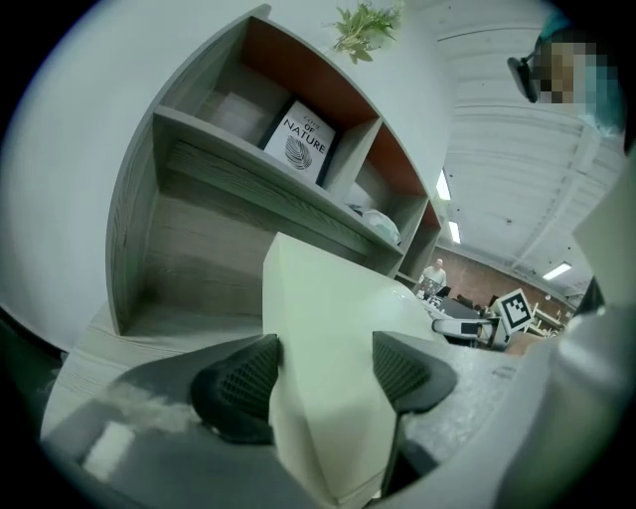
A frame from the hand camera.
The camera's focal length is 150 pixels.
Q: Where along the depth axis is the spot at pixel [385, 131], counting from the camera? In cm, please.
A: Looks like 25.6 centimeters.
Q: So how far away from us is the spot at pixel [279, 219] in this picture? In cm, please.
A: Approximately 33.3 centimeters.
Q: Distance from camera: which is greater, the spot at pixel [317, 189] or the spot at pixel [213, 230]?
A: The spot at pixel [213, 230] is the farther one.
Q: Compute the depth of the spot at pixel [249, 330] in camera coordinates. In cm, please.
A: That's 33.0 centimeters.
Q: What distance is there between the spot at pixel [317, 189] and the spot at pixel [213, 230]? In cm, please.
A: About 22.7 centimeters.
